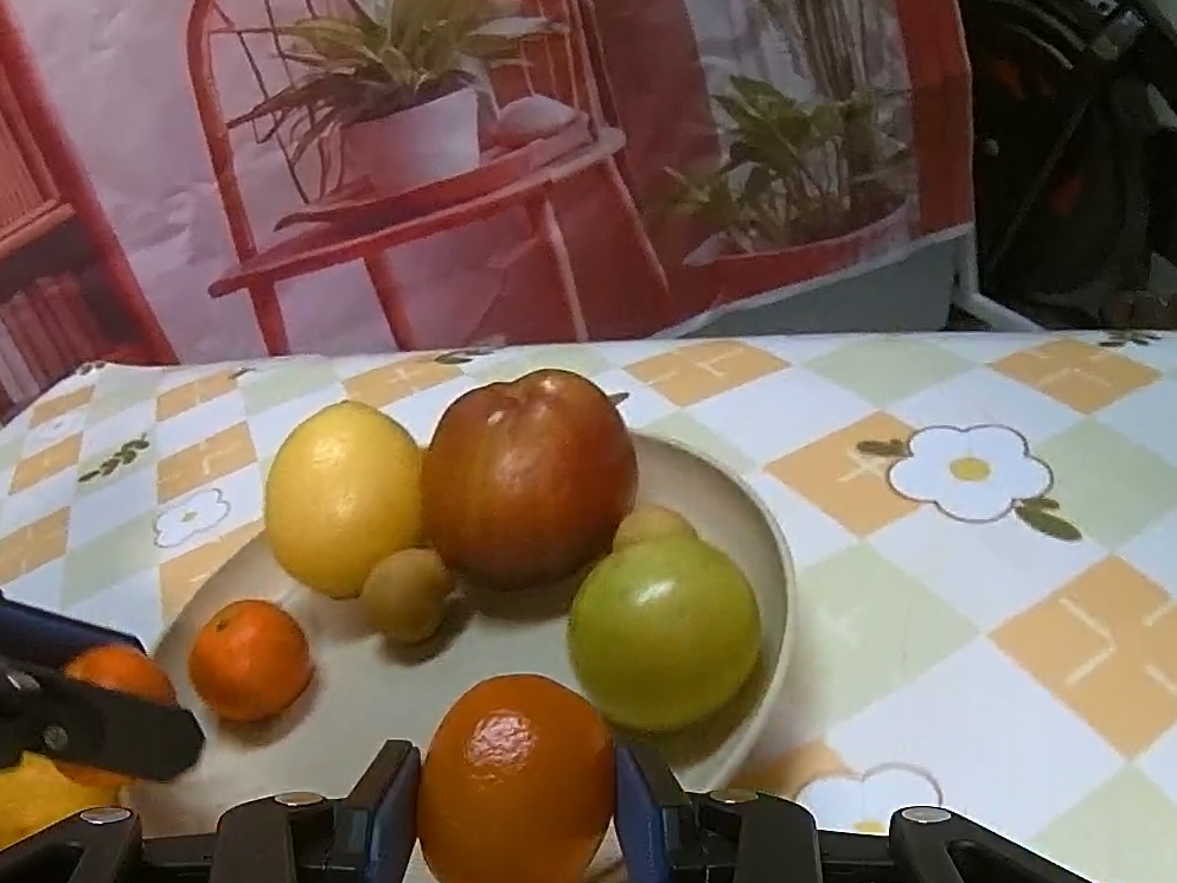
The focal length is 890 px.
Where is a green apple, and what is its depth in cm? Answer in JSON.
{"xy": [665, 619], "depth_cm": 20.1}
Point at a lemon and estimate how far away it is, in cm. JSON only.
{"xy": [343, 479], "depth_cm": 27.1}
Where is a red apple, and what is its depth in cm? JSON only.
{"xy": [533, 458], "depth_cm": 24.8}
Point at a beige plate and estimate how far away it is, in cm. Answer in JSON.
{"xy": [369, 693], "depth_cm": 26.1}
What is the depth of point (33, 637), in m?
0.202
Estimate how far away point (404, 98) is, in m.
0.796
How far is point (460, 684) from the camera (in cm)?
25.3
